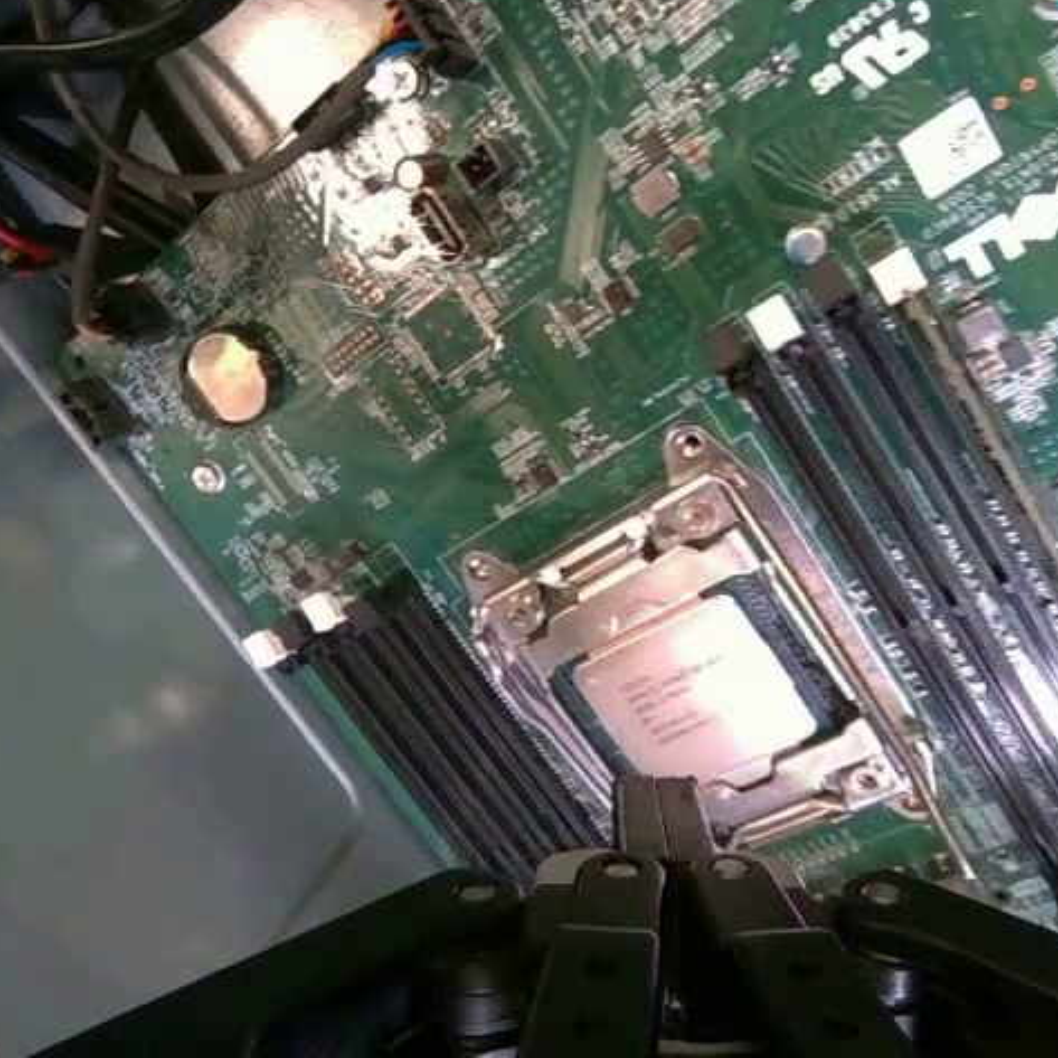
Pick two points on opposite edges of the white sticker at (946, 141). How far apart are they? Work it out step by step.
True size ≈ 1.2 cm
Opposite edges: (932, 119), (969, 177)
Apparent size = √((969 − 932)² + (177 − 119)²) = 69 px
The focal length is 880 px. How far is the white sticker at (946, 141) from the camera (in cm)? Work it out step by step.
Distance from the camera = focal length × true size ÷ apparent size = 880 × 1.2 ÷ 69 = 15.3 cm
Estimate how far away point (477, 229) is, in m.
0.168
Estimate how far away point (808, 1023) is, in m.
0.074
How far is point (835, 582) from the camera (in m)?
0.179
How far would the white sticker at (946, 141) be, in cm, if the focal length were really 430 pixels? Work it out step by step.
Distance from the camera = focal length × true size ÷ apparent size = 430 × 1.2 ÷ 69 = 7.5 cm
